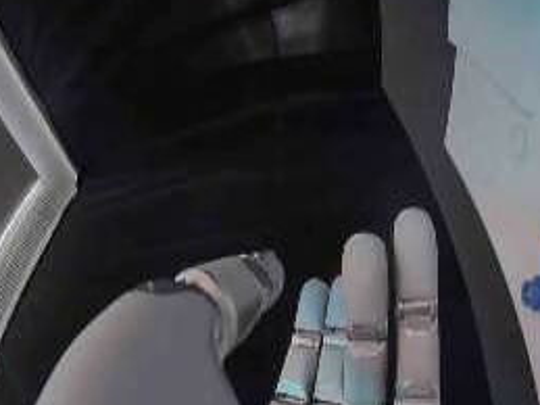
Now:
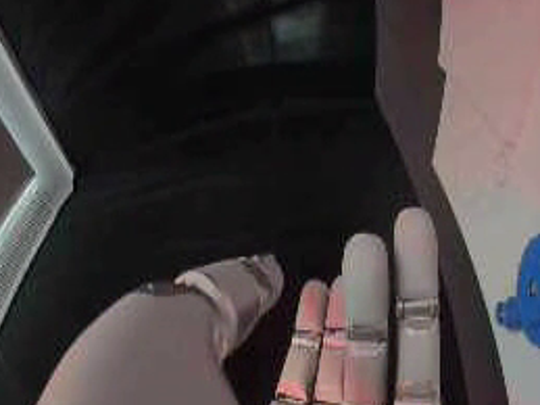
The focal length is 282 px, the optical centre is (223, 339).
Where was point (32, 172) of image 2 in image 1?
[35, 174]
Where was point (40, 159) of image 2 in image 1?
[43, 161]
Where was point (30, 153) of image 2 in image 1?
[32, 155]
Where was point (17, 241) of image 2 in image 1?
[21, 243]
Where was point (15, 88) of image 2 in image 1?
[17, 92]
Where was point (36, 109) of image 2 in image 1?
[39, 112]
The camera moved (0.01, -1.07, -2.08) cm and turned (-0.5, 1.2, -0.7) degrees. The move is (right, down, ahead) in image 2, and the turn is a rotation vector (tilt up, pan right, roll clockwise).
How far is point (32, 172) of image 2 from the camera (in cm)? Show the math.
In image 1: (35, 174)
Lens distortion: too large to triangulate
Depth by eye ≈ 131.5 cm
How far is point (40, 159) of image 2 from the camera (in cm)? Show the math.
In image 1: (43, 161)
Lens distortion: too large to triangulate
Depth by eye ≈ 134.0 cm
